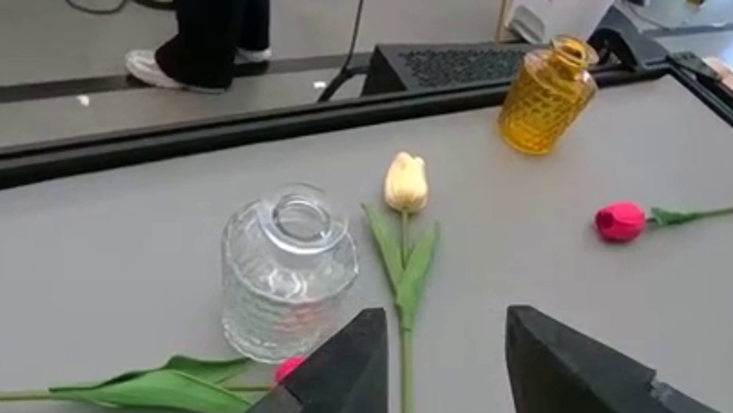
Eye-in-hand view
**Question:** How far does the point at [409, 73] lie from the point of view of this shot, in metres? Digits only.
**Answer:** 1.127

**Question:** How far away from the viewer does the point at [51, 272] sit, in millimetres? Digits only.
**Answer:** 342

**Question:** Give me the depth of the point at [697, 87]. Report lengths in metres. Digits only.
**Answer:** 0.737

